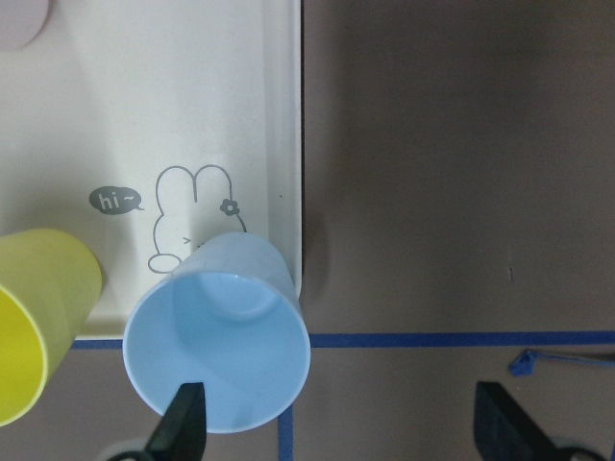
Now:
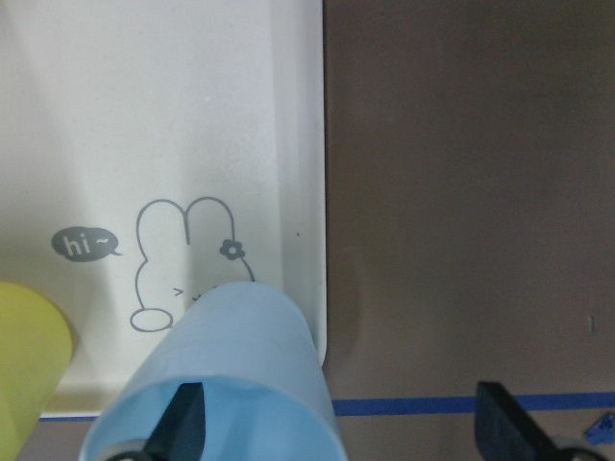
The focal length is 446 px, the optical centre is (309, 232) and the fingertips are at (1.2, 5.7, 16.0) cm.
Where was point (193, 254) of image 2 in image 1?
[199, 210]
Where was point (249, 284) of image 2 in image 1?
[242, 234]
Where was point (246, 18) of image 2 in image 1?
[244, 29]
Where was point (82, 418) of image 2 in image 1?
[107, 341]
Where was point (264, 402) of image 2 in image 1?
[250, 327]
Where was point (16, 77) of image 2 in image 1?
[69, 68]
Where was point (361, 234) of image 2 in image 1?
[330, 198]
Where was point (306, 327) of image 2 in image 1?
[285, 269]
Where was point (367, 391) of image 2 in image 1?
[334, 327]
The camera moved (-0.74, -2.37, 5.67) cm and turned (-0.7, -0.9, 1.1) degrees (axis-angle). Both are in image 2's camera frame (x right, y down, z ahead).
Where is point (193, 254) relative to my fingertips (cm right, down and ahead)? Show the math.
In image 1: (199, 210)
Lens distortion: small
With the camera's turn undone = (199, 210) rotated by (0.7, 0.9, -1.1) degrees = (206, 207)
Disparity in y = 207 - 254 = -47 px
Pixels from centre = 207 - 232 = -25 px
Depth = (focal length × move down - pixels from centre × move ahead) / disparity = (446 × (-2.37) - (-25) × 5.67) / (-47) = (-1057.02 - (-141.75)) / (-47) = -915.27 / (-47) = 19.5 cm
Right of the camera = (x - centre x) × depth / focal length = (193 - 309) × 19.5 / 446 = -5.1 cm
Down from the camera = (y - centre y) × depth / focal length = (254 - 232) × 19.5 / 446 = 1.0 cm
From the fingertips = (right, down, depth) - fingertips = (-5.1, 1.0, 19.5) - (1.2, 5.7, 16.0) = (-6.3, -4.7, 3.5) cm
Between the fingers? no
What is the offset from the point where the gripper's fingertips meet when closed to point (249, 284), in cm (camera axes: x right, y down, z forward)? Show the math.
In image 1: (242, 234)
Lens distortion: small
With the camera's turn undone = (242, 234) rotated by (0.7, 0.9, -1.1) degrees = (249, 230)
Disparity in y = 230 - 284 = -54 px
Pixels from centre = 230 - 232 = -2 px
Depth = (focal length × move down - pixels from centre × move ahead) / disparity = (446 × (-2.37) - (-2) × 5.67) / (-54) = (-1057.02 - (-11.34)) / (-54) = -1045.68 / (-54) = 19.4 cm
Right of the camera = (x - centre x) × depth / focal length = (249 - 309) × 19.4 / 446 = -2.6 cm
Down from the camera = (y - centre y) × depth / focal length = (284 - 232) × 19.4 / 446 = 2.3 cm
From the fingertips = (right, down, depth) - fingertips = (-2.6, 2.3, 19.4) - (1.2, 5.7, 16.0) = (-3.8, -3.4, 3.4) cm
Between the fingers? no
